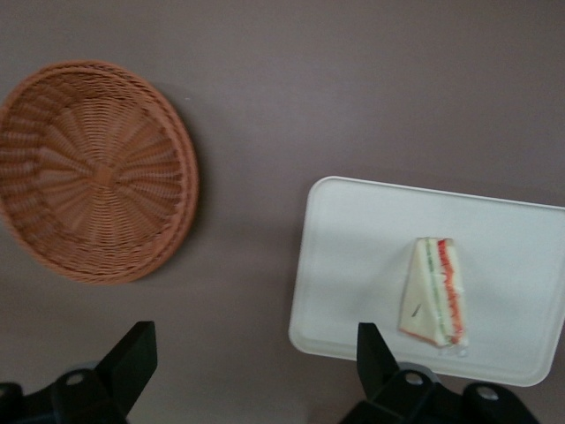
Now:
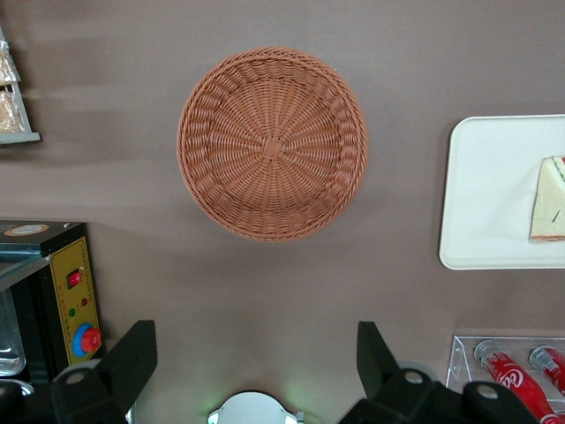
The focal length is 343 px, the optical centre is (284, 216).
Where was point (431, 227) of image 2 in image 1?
[283, 296]
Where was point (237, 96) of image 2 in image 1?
[73, 111]
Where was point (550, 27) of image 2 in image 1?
[425, 92]
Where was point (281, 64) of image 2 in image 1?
[113, 83]
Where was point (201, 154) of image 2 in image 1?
[26, 169]
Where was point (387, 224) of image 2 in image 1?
[233, 284]
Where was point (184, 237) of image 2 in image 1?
[7, 259]
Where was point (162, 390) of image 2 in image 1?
out of view
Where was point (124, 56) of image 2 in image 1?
out of view
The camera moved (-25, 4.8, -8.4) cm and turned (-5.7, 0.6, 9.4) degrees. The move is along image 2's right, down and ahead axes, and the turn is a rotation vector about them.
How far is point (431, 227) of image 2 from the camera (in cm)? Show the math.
Match in image 1: (283, 296)
Lens distortion: small
Without the rotation = (283, 296) rotated by (5.7, -0.6, -9.4) degrees = (290, 260)
Disparity in x = 290 − 431 = -141 px
Pixels from centre = 290 − 284 = 6 px
Depth = (focal length × move right − pixels from centre × move ahead) / disparity = (343 × (-25) − 6 × (-8.4)) / (-141) = (-8575 − (-50.4)) / (-141) = -8524.6 / (-141) = 60.5 cm
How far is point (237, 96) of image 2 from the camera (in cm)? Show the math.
Match in image 1: (73, 111)
Lens distortion: small
Without the rotation = (73, 111) rotated by (5.7, -0.6, -9.4) degrees = (44, 110)
Disparity in x = 44 − 237 = -193 px
Pixels from centre = 44 − 284 = -240 px
Depth = (focal length × move right − pixels from centre × move ahead) / disparity = (343 × (-25) − (-240) × (-8.4)) / (-193) = (-8575 − 2016) / (-193) = -10591 / (-193) = 54.9 cm
